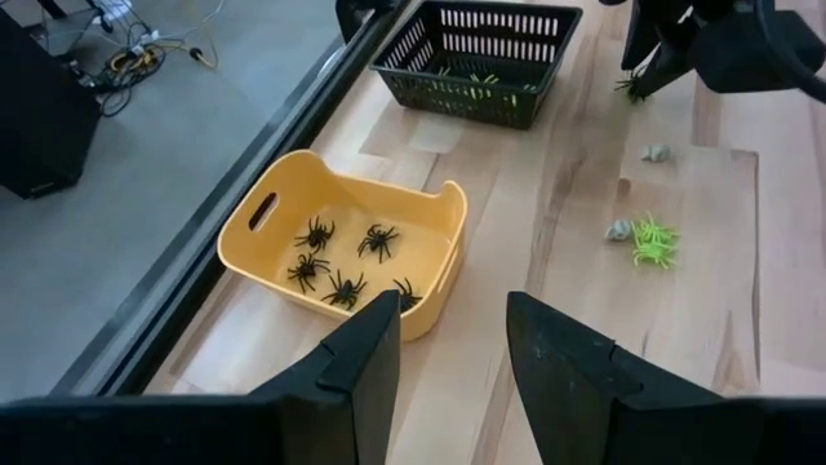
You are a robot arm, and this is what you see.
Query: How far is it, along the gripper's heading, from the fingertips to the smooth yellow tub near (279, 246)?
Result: It's 20.1 cm.
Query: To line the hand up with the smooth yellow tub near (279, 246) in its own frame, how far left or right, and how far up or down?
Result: Move 11.6 cm left and 6.1 cm down.
